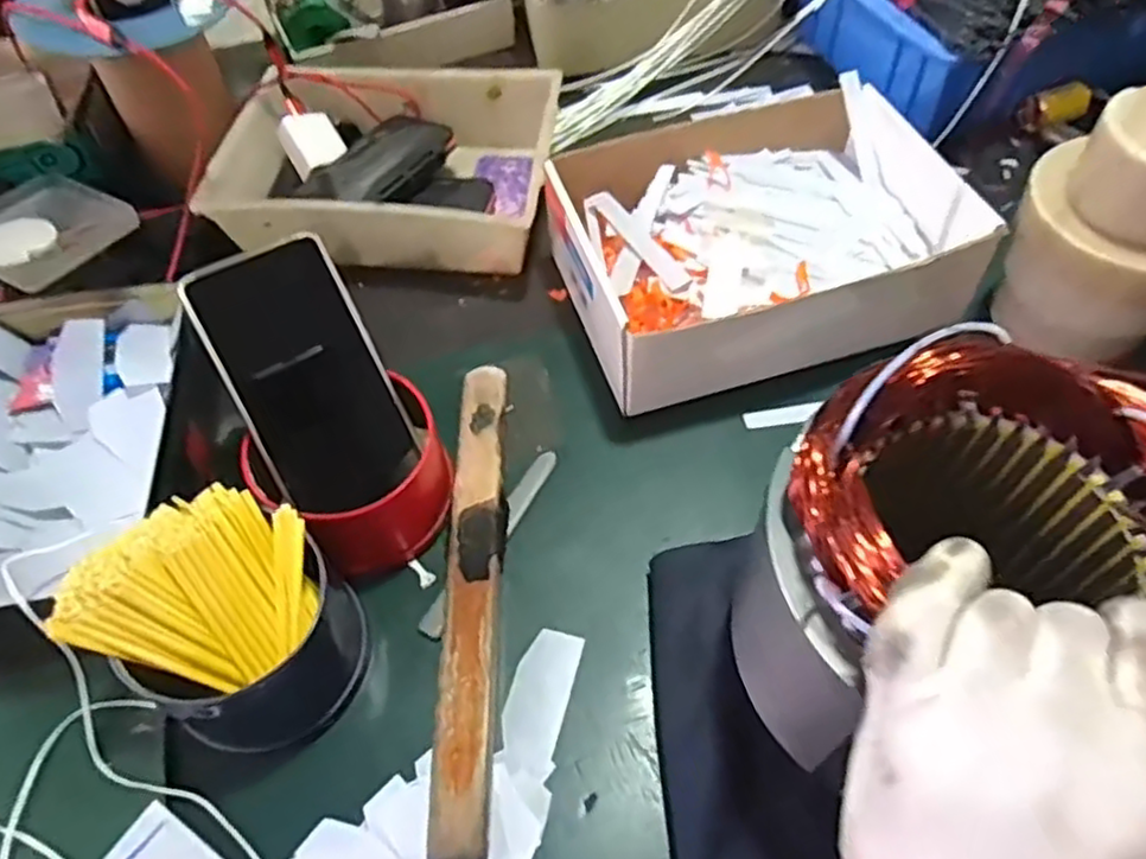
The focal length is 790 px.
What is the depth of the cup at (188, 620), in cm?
38.0
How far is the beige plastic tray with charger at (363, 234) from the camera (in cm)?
60.0
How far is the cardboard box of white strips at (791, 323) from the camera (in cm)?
53.1
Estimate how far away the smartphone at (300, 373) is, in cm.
43.3
